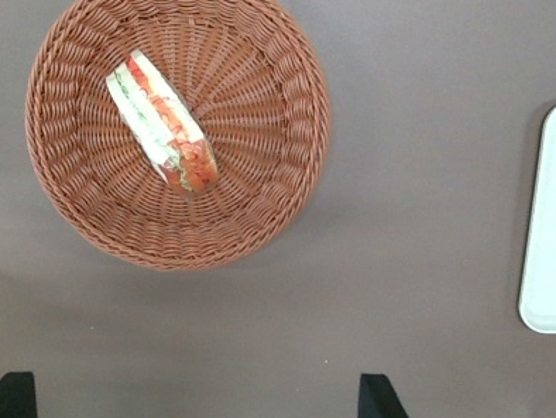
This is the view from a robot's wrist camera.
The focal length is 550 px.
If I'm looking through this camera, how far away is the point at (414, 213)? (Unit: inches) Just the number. 24.2
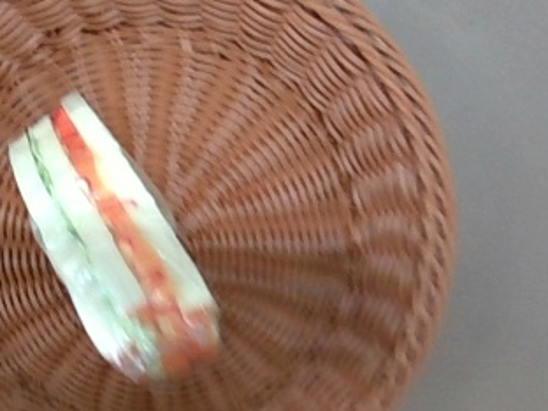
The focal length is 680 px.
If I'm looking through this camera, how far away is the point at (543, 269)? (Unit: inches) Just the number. 15.7
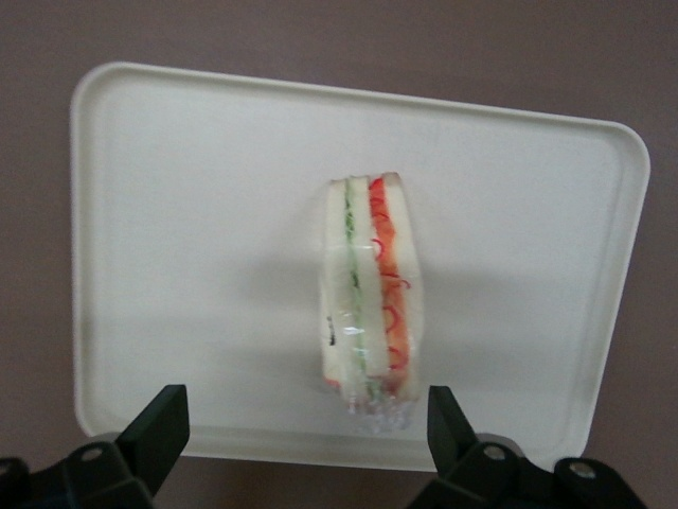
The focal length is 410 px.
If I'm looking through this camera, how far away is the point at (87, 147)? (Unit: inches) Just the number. 10.4
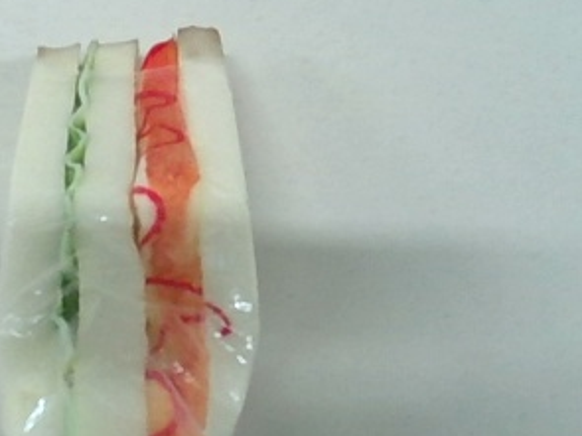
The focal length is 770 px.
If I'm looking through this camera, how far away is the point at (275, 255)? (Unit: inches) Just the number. 9.1
